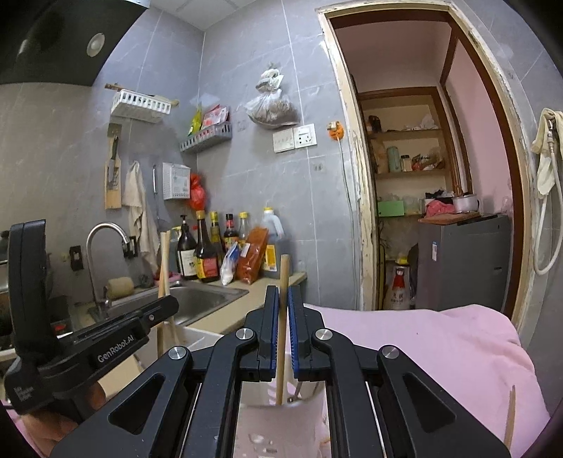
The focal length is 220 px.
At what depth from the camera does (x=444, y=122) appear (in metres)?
1.311

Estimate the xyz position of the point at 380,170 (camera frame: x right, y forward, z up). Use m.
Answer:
(0.921, 1.751, 0.585)

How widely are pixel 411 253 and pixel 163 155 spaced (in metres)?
1.740

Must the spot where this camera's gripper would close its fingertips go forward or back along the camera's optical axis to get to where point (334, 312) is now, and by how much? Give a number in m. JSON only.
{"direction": "forward", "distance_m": 0.297}

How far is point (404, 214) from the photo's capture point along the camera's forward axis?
1627 mm

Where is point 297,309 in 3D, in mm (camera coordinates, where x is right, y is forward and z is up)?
(9, 101, -36)

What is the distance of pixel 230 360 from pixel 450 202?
188.3cm

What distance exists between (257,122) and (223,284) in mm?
605

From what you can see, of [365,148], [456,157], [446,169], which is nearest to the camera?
[365,148]

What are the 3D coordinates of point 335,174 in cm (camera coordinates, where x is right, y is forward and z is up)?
(19.4, 70.8, 20.8)

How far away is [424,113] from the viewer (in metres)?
1.486

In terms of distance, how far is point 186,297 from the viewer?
0.721 meters

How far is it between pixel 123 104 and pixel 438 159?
88.97 inches

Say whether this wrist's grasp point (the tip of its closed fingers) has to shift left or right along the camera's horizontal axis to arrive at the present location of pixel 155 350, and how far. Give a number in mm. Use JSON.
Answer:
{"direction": "left", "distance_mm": 125}

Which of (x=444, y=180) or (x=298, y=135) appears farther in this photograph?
(x=444, y=180)

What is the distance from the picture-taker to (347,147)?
2.222ft

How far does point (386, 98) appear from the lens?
1576mm

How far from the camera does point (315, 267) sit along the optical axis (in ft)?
2.560

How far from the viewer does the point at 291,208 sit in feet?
2.612

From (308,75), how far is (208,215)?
0.763 m

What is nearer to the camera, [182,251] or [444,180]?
[182,251]

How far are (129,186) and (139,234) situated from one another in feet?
0.621

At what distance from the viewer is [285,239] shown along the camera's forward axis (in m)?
0.753

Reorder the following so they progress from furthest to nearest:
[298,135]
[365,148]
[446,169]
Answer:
1. [446,169]
2. [298,135]
3. [365,148]

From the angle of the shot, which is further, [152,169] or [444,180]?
[444,180]

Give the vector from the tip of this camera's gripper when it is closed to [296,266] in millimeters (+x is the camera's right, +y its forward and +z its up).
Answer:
(65, 683, -83)

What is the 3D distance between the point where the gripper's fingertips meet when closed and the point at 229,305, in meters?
0.452
